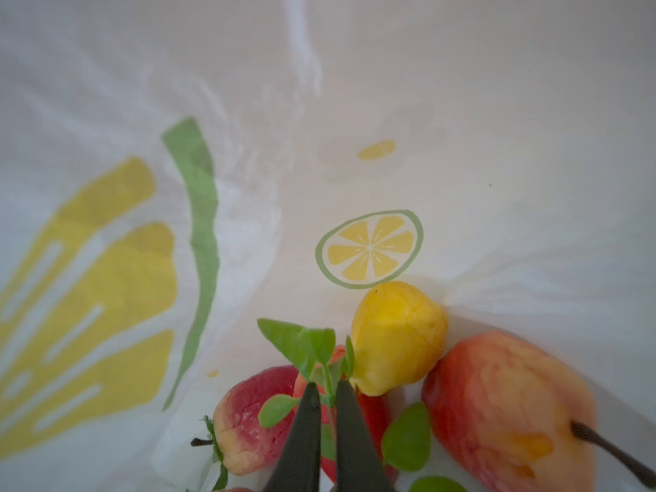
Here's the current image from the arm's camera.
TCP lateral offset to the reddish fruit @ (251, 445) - 2 inches to the left
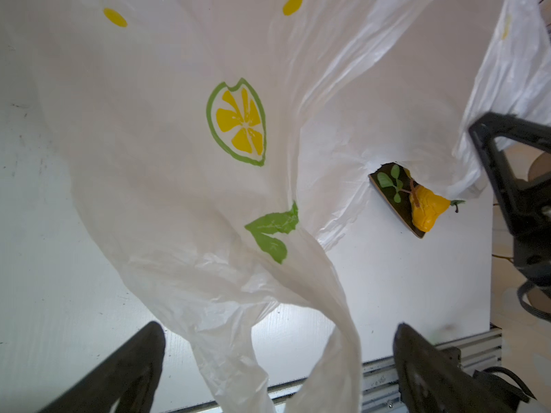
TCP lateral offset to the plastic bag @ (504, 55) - 5 inches to the right
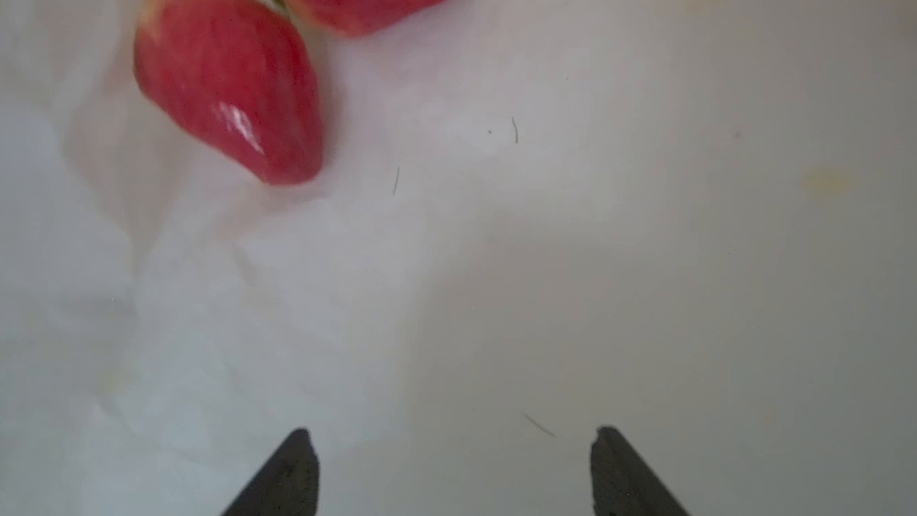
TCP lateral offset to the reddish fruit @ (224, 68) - 3 inches to the left
